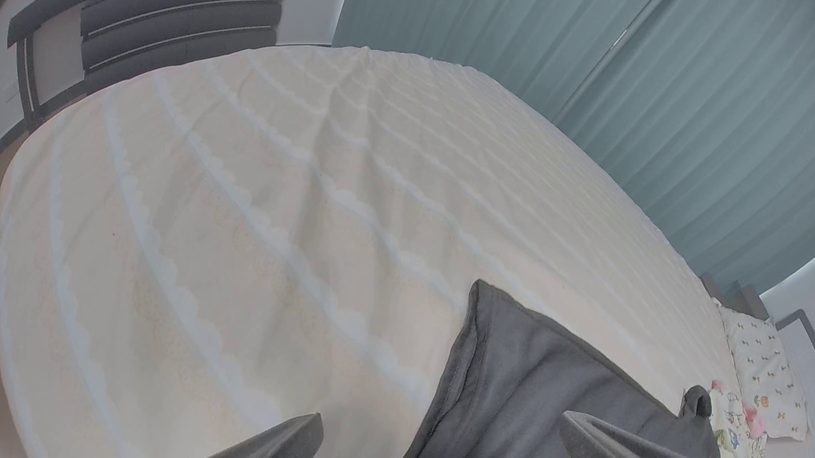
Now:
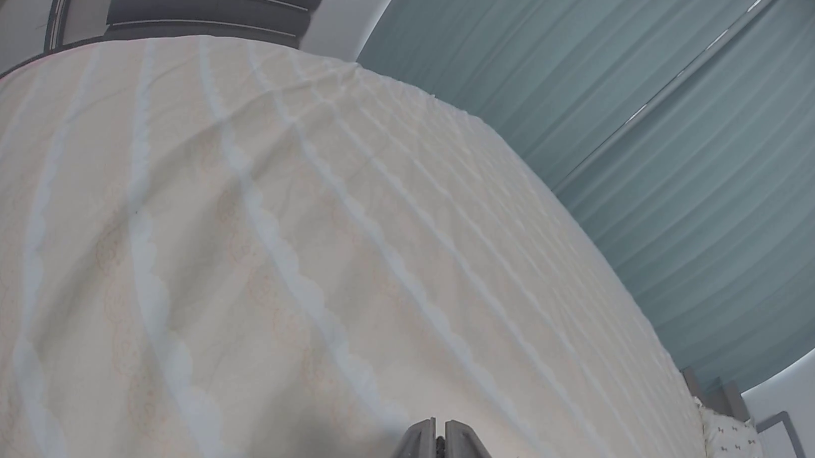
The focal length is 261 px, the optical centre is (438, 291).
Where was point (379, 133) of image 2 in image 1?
[416, 105]
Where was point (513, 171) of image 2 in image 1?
[515, 112]
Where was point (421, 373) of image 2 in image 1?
[501, 242]
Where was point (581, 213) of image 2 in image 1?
[583, 138]
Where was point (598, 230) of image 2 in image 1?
[601, 152]
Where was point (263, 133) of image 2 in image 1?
[354, 120]
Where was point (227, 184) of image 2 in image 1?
[362, 155]
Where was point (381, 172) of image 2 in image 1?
[434, 134]
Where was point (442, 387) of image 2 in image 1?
[513, 249]
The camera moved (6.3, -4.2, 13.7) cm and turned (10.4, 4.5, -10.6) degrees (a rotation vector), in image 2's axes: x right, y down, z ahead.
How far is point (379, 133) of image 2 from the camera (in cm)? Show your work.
Match in image 1: (416, 105)
Lens distortion: too large to triangulate
Estimated depth ≈ 32.2 cm
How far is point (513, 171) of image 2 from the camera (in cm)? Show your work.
Match in image 1: (515, 112)
Lens distortion: too large to triangulate
Estimated depth ≈ 69.6 cm
